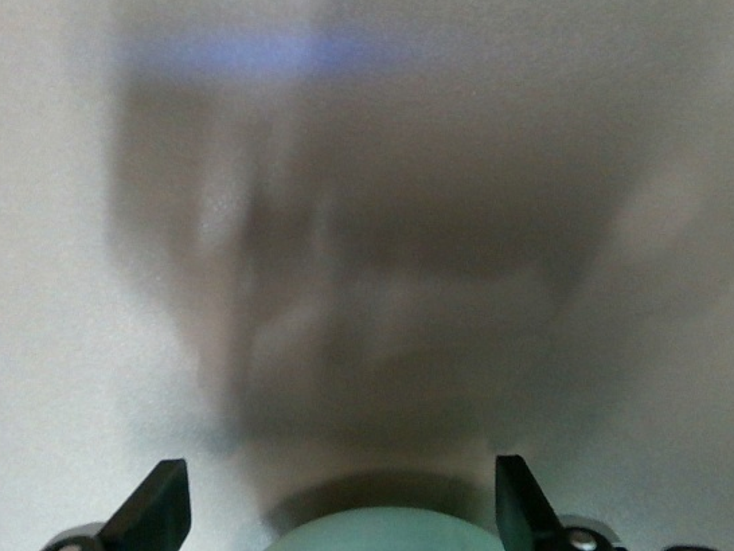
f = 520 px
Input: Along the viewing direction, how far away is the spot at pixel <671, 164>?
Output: The spot at pixel <671, 164> is at a depth of 11.7 cm.
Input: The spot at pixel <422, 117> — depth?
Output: The depth of the spot at pixel <422, 117> is 11.2 cm.
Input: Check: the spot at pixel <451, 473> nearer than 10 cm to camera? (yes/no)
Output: No
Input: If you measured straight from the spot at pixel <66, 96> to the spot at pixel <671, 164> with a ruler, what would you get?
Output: The real-world distance between the spot at pixel <66, 96> and the spot at pixel <671, 164> is approximately 13.4 cm.
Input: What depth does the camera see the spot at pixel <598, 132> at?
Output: The spot at pixel <598, 132> is at a depth of 11.3 cm.
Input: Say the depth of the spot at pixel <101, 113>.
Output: The spot at pixel <101, 113> lies at roughly 11.2 cm from the camera.
